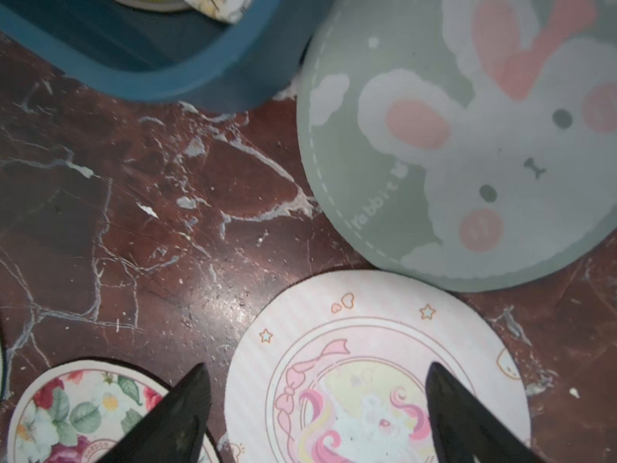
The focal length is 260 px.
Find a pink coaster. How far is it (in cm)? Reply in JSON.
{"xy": [372, 320], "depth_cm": 15.1}
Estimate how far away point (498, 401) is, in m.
0.145
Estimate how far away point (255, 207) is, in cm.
15.6
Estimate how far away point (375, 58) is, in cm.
13.6
